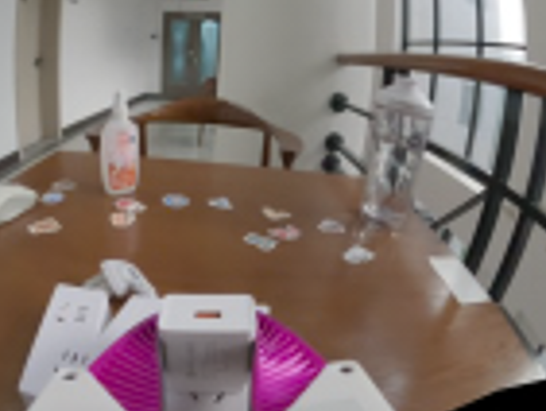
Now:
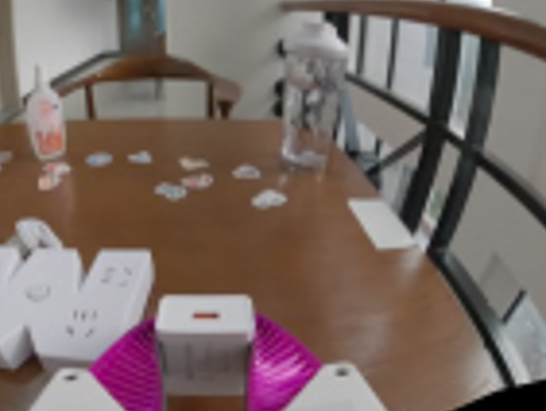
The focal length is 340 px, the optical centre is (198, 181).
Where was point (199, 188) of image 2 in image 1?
[288, 239]
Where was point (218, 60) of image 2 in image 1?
[271, 110]
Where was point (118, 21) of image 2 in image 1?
[161, 63]
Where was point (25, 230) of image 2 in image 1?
[112, 272]
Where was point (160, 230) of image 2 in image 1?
[256, 282]
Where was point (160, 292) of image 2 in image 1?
hidden
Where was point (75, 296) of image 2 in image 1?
hidden
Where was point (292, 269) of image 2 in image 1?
[392, 325]
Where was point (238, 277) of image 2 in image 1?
[344, 333]
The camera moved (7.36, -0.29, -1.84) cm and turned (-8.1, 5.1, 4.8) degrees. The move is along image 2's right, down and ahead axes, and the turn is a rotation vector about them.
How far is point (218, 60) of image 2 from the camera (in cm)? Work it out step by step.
Match in image 1: (271, 110)
Lens distortion: too large to triangulate
Estimated depth ≈ 148.0 cm
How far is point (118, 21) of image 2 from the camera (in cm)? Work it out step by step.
Match in image 1: (161, 63)
Lens distortion: too large to triangulate
Estimated depth ≈ 676.0 cm
